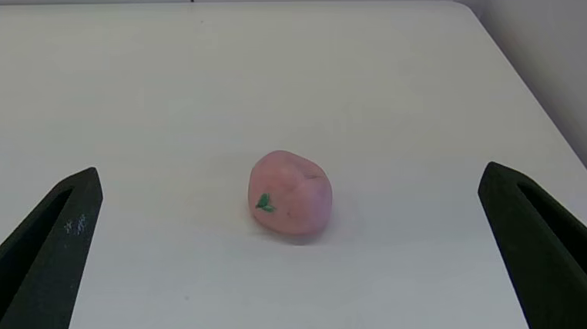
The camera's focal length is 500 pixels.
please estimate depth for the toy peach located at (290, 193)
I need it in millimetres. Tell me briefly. Roughly 316 mm.
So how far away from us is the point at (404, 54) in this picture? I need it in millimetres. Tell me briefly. 562 mm.
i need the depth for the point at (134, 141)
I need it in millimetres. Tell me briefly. 418 mm or so.
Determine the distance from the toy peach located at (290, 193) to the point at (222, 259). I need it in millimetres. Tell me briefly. 62 mm or so.
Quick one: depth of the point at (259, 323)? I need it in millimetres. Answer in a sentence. That's 281 mm.
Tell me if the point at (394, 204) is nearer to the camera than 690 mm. Yes
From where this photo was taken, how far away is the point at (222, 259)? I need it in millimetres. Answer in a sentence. The camera is 318 mm from the point at (222, 259).
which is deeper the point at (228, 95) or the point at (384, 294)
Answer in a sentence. The point at (228, 95) lies farther out.
